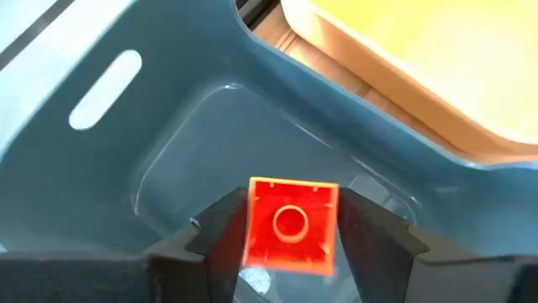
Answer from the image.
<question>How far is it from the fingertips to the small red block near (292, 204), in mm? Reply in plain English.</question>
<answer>Distance from the fingertips to the small red block near (292, 204): 8 mm.</answer>
